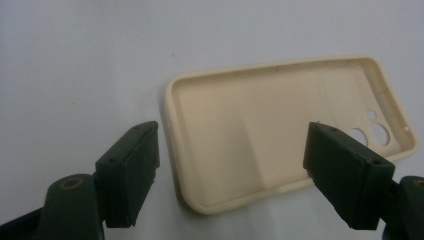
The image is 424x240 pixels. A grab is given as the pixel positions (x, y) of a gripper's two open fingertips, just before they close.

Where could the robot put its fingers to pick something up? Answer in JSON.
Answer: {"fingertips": [[274, 50], [286, 82]]}

